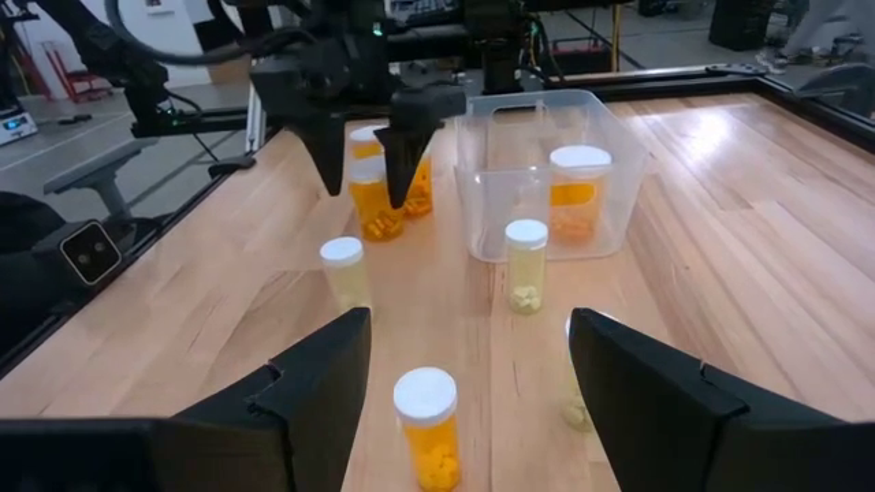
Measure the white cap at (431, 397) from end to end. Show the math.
Actual size: about 2.4 cm
Edges: (394, 397), (457, 397)
Apparent size = 457 - 394 = 63 px
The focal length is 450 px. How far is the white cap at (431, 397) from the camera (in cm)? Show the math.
Distance from the camera = focal length * actual size / apparent size = 450 * 2.4 / 63 = 17.1 cm
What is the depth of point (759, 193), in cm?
40.1
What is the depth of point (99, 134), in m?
3.150
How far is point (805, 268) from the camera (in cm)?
30.8
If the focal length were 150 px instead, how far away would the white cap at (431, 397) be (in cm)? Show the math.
Distance from the camera = focal length * actual size / apparent size = 150 * 2.4 / 63 = 5.7 cm
